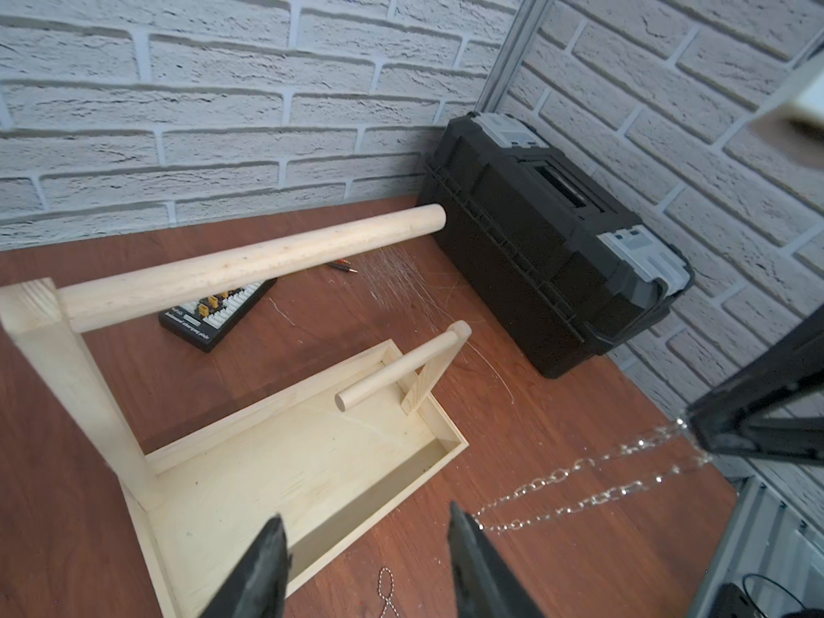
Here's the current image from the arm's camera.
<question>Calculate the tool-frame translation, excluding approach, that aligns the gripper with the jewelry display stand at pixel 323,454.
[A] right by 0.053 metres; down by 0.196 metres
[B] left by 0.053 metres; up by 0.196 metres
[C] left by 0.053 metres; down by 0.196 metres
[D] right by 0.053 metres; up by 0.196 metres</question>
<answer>C</answer>
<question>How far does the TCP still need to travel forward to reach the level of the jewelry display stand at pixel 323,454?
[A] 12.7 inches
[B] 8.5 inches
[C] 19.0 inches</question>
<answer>B</answer>
